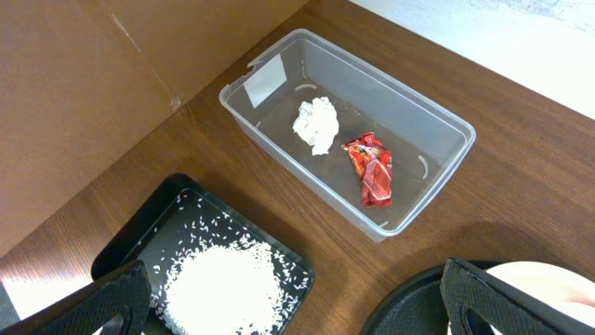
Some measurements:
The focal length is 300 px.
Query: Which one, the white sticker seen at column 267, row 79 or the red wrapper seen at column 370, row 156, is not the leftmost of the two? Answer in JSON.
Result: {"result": "the red wrapper"}
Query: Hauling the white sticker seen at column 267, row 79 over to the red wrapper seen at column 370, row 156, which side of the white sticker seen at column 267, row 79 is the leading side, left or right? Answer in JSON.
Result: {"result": "right"}
